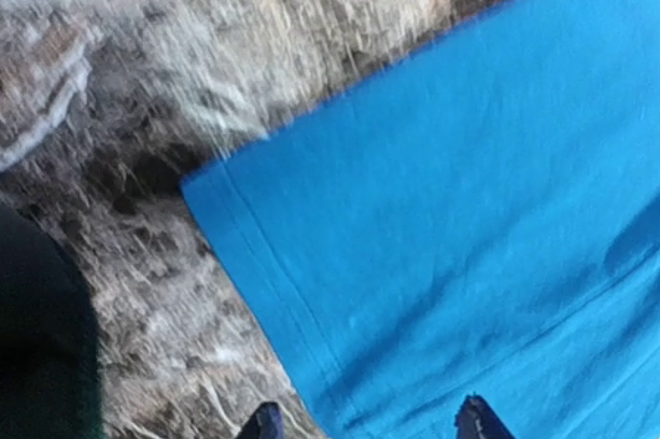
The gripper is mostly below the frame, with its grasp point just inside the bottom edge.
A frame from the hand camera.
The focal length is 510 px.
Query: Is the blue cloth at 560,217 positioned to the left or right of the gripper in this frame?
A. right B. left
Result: A.
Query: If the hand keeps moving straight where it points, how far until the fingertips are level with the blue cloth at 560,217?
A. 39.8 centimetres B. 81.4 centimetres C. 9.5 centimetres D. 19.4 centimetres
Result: C.
